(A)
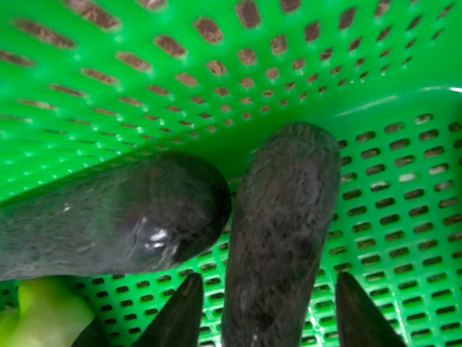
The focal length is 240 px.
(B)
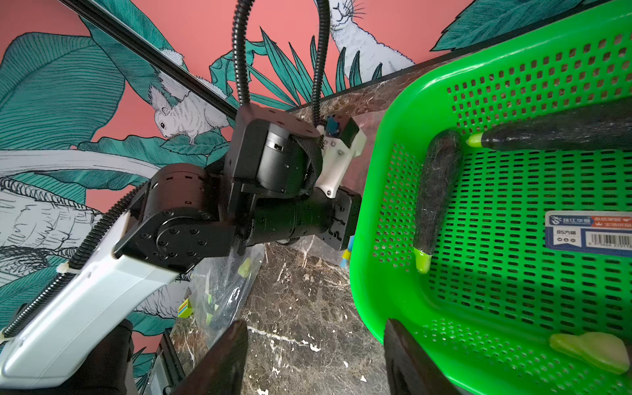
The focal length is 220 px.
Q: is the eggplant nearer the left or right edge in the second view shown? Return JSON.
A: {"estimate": "right"}
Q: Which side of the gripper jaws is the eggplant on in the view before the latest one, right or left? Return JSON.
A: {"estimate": "left"}
